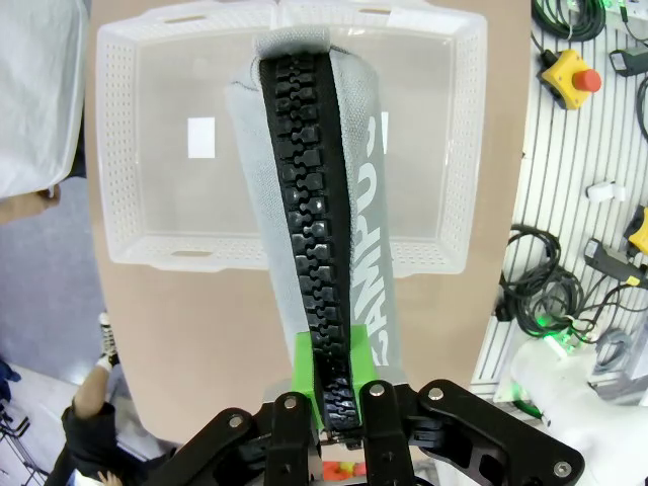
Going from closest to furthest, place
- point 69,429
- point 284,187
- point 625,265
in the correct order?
point 284,187
point 625,265
point 69,429

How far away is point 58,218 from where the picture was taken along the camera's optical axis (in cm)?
140.9

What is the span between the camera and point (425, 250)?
0.438 meters

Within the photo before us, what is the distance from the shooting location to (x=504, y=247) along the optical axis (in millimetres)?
463

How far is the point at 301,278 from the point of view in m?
0.126

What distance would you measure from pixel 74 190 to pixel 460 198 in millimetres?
1615

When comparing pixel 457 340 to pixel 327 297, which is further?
pixel 457 340

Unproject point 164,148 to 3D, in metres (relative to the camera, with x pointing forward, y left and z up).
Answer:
(0.428, 0.207, 0.128)

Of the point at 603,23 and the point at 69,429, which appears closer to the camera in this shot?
the point at 603,23

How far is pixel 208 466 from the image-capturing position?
0.281 feet

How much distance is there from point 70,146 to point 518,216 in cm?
73.5

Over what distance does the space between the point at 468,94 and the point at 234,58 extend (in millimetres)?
272

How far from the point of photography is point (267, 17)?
343 millimetres

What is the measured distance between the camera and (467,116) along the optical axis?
36.4 cm

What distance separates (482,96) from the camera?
32.9 cm

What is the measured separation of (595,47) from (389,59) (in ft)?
1.447

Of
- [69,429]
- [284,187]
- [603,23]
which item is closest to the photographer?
[284,187]

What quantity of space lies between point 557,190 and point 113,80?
704 mm

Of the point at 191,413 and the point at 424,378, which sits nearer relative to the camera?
the point at 424,378

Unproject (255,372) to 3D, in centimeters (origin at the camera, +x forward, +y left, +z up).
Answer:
(54.4, 11.0, -19.2)

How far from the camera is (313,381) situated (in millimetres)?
118

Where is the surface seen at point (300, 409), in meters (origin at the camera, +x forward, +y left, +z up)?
(0.102, 0.008, -0.048)

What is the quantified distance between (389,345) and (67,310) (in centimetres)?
198.4
